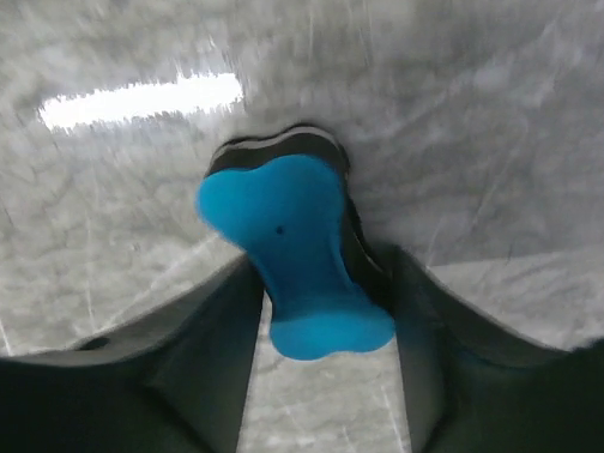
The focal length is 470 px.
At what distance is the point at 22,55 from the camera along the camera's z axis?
0.393ft

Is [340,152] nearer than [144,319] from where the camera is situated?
No

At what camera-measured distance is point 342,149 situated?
0.125m

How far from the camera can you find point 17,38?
4.62 inches

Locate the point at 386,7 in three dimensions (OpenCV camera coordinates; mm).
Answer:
(19, -50, 104)

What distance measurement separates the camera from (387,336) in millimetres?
143

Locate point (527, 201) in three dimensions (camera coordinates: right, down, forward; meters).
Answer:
(0.066, -0.007, 0.132)

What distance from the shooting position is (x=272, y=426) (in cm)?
21.5

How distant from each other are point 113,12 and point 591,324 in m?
0.178

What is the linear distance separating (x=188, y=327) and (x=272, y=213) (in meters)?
0.038

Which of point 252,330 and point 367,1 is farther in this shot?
point 252,330

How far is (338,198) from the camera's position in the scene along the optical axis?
0.376 ft

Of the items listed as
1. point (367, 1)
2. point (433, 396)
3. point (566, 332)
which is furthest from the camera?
point (566, 332)

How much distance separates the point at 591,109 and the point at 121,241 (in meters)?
0.142

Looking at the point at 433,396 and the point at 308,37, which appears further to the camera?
the point at 308,37

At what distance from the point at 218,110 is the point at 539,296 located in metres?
0.120

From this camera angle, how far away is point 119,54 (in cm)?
11.7

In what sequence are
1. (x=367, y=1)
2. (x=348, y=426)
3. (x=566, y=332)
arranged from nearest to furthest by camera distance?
(x=367, y=1) → (x=566, y=332) → (x=348, y=426)

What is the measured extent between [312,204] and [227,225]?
22 millimetres

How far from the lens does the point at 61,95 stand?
4.94 inches

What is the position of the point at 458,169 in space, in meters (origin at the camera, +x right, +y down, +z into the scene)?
(0.044, -0.016, 0.128)

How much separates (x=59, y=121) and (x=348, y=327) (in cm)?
9.8

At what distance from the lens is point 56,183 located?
143 mm
